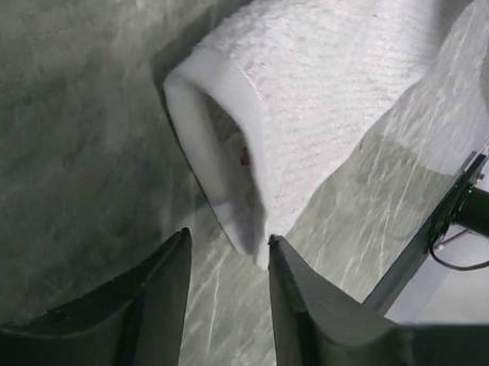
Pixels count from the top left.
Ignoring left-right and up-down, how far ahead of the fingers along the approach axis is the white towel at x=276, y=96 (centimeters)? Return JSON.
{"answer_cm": 2.5}
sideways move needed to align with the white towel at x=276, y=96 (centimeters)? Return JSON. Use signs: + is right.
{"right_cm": 1.5}
